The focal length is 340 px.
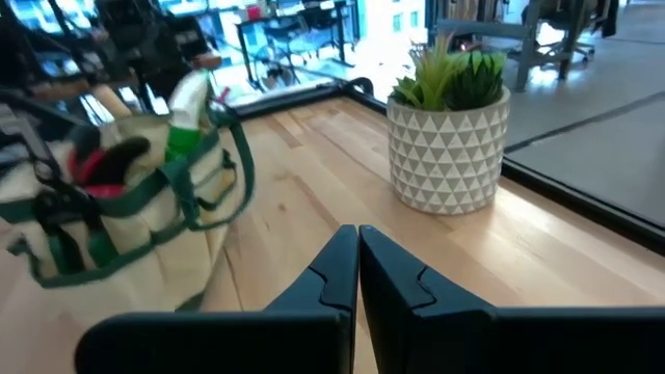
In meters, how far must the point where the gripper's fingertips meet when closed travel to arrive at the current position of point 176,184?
0.194

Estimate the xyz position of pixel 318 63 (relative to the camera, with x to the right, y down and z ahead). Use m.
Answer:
(-0.170, -1.688, 4.731)

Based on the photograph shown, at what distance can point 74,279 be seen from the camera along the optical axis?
0.753 feet

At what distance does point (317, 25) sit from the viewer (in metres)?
4.628

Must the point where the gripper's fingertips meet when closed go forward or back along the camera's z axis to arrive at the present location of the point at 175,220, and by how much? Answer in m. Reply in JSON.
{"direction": "forward", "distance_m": 0.151}

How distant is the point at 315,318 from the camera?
0.112ft

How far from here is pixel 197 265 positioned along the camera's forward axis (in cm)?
30.5

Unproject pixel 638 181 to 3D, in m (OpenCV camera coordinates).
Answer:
(1.630, -0.018, 1.773)

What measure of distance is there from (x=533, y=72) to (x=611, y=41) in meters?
1.420

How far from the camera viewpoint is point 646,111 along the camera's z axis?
246.6cm

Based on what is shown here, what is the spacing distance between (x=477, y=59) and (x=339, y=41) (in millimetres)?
4899

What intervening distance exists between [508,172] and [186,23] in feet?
1.653

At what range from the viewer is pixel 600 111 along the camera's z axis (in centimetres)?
254.3

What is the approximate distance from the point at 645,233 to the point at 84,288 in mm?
475

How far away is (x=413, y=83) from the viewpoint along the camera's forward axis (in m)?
0.365

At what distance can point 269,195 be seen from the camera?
1.550ft

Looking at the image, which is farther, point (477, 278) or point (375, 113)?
point (375, 113)

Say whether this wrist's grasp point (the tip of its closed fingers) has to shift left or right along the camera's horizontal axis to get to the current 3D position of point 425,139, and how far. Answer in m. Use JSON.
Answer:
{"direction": "right", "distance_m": 0.087}

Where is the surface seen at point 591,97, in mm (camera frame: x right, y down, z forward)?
(2173, -728, 2788)

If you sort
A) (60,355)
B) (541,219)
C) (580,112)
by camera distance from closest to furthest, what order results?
(60,355) → (541,219) → (580,112)

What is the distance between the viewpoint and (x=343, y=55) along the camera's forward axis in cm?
484.3

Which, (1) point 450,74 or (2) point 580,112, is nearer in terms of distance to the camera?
(1) point 450,74

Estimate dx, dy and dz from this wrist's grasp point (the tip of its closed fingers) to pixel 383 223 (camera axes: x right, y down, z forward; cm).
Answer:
(5.1, 2.7, 28.4)

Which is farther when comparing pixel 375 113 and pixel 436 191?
pixel 375 113

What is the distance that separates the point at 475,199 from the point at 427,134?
99mm

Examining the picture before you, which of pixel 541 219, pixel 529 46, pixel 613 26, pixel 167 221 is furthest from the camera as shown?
pixel 613 26

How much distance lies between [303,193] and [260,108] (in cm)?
37.0
